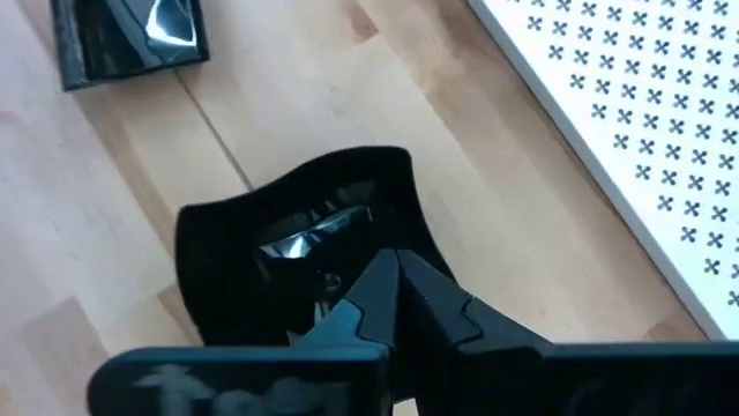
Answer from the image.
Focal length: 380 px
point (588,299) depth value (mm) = 156
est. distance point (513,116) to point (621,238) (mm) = 69
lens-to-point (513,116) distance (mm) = 163
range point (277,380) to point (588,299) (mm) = 160
